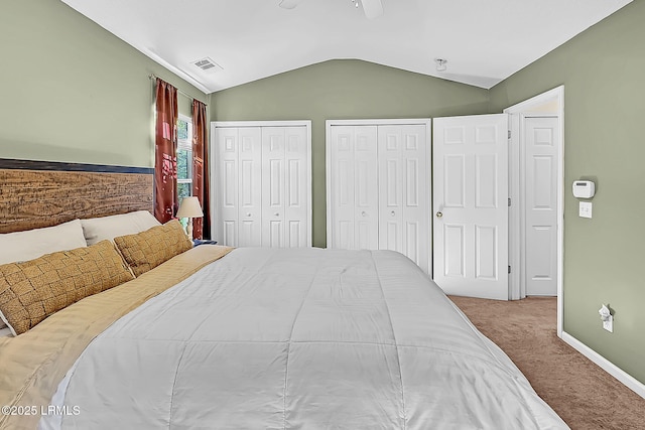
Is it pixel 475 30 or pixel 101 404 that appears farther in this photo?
pixel 475 30

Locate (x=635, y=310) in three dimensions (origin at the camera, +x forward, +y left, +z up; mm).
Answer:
(2436, -1945, -595)

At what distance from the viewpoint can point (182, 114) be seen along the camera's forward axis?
4.27m

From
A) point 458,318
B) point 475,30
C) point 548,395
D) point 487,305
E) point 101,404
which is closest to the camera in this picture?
point 101,404

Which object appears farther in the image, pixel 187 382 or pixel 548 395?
pixel 548 395

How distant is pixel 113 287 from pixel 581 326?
3239 mm

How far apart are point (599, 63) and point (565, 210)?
1112 mm

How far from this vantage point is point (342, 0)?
3197mm

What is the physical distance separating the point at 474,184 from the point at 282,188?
2.25 m

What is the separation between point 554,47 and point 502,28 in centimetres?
51

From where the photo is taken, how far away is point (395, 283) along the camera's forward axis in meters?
2.05

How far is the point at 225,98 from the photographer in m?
4.92

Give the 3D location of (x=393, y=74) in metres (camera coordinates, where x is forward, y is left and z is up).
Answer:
(4.74, -0.86, 1.71)

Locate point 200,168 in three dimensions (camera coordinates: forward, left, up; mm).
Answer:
(4547, 1421, 538)

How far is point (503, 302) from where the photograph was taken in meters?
4.23

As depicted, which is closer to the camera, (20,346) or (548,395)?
(20,346)

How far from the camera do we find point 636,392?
2398 mm

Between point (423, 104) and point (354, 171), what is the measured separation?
3.83 ft

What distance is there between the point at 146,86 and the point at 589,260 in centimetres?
390

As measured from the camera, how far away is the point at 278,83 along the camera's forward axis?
15.9 feet

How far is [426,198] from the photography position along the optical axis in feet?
15.5

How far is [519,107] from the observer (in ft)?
13.0

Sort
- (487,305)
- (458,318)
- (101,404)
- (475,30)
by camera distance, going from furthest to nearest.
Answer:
1. (487,305)
2. (475,30)
3. (458,318)
4. (101,404)
